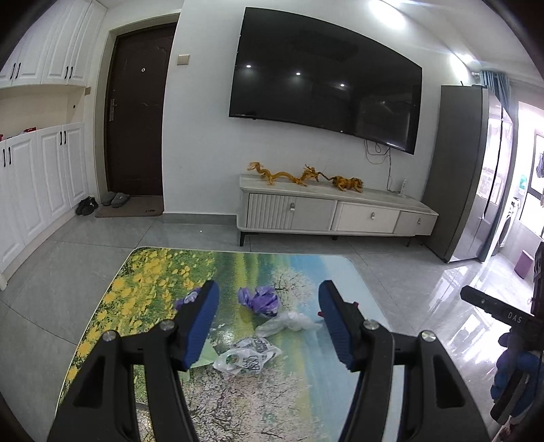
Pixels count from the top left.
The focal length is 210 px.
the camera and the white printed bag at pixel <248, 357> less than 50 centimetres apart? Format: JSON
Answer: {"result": true}
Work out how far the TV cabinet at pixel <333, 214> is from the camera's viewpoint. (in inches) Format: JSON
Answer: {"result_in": 54}
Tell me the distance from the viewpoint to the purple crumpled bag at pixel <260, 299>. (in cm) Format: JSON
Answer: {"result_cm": 33}
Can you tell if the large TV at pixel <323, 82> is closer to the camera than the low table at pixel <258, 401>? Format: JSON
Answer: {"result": false}
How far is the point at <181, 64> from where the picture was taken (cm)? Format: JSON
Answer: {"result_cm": 102}
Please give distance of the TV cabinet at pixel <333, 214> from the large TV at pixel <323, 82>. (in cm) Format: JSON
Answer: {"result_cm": 94}
